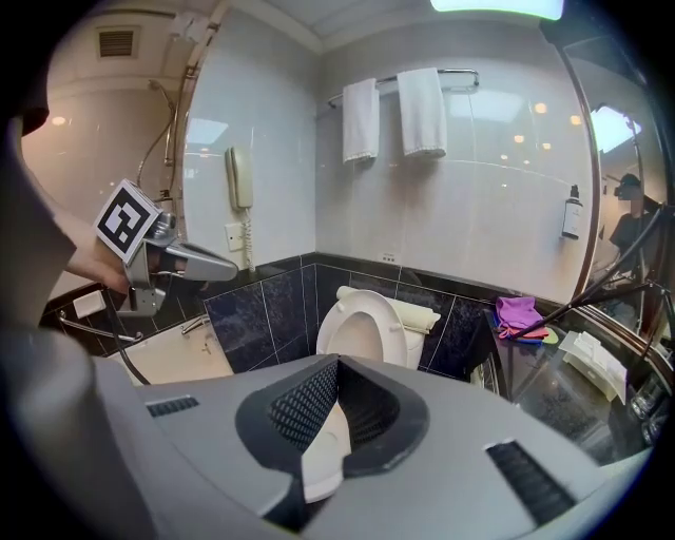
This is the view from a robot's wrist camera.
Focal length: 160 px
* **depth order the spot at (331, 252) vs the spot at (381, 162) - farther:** spot at (331, 252)
